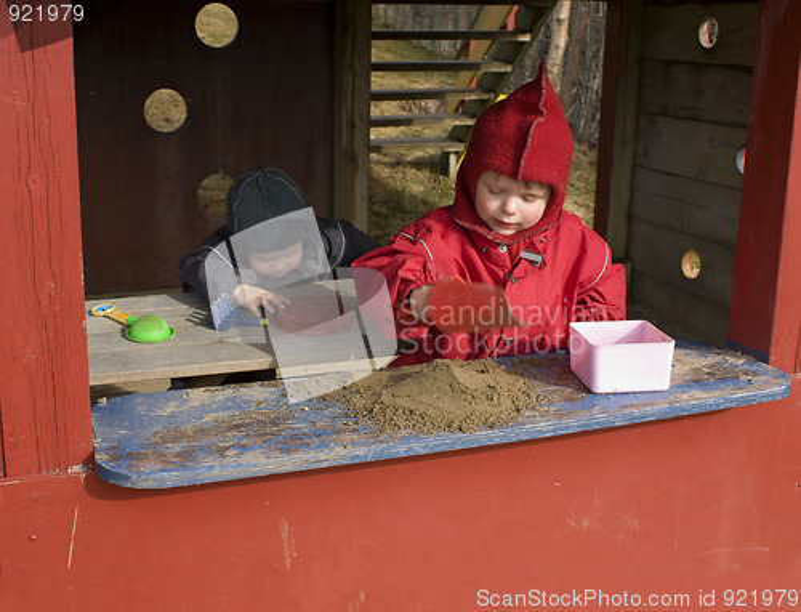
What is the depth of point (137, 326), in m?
3.033
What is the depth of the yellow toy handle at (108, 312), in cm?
327.3
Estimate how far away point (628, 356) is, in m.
2.574
